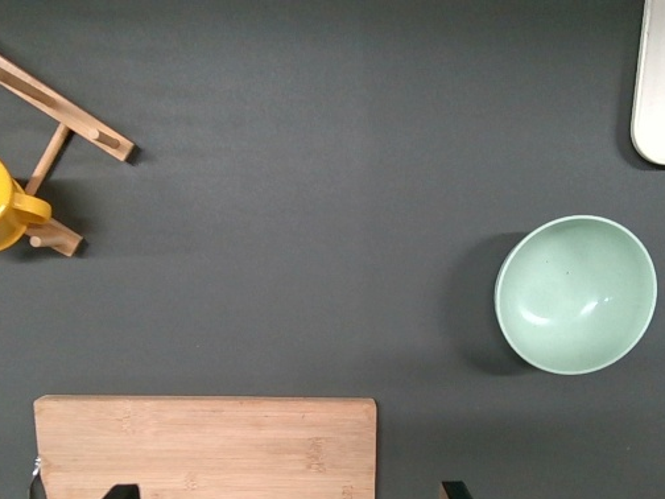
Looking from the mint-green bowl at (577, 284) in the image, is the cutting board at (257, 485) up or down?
Down
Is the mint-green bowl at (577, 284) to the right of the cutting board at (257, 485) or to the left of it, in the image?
Right
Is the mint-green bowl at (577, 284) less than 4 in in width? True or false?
False
